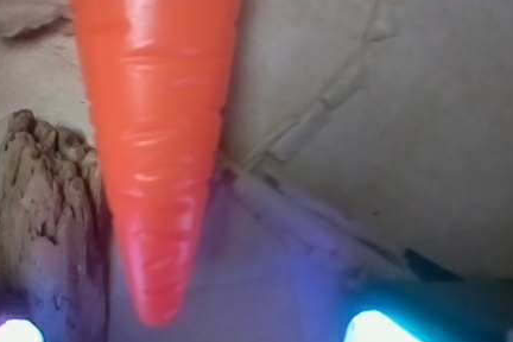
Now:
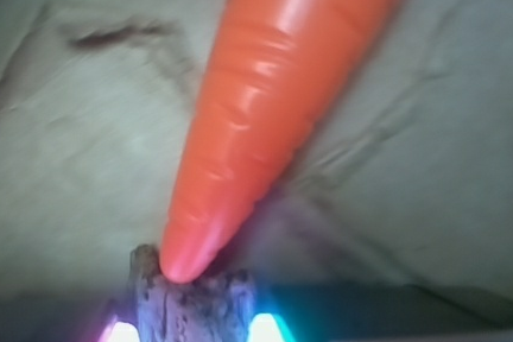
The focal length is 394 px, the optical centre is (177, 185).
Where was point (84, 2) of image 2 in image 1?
out of view
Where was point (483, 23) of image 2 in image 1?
out of view
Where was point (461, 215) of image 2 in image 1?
[413, 178]
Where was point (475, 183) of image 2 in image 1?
[426, 145]
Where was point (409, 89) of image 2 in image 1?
[354, 54]
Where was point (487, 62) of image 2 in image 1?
[435, 17]
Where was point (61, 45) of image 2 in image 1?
out of view
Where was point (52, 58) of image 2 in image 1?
out of view
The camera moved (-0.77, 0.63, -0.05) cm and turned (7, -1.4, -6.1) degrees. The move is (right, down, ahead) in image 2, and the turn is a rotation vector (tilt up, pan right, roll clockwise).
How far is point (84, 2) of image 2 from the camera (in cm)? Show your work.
Same point in image 1: out of view, so can't triangulate
Depth by eye ≈ 7.8 cm
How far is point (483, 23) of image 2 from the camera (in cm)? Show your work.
Same point in image 1: out of view, so can't triangulate
Depth by eye ≈ 6.7 cm
